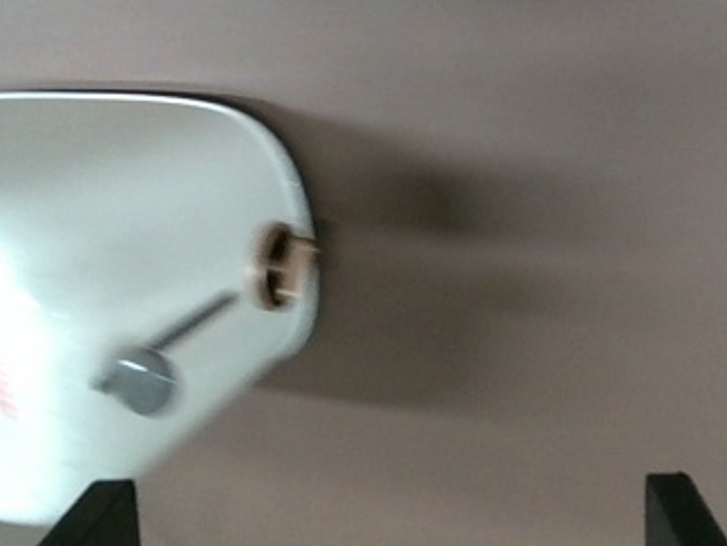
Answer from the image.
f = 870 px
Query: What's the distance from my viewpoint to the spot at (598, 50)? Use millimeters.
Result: 332 mm
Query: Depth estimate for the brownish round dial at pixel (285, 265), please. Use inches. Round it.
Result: 15 in
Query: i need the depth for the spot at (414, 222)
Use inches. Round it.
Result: 16 in
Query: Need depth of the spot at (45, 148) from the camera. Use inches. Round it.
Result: 14 in
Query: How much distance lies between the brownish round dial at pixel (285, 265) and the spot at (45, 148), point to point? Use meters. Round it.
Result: 0.11 m
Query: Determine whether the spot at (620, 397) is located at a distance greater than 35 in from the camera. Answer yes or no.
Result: No
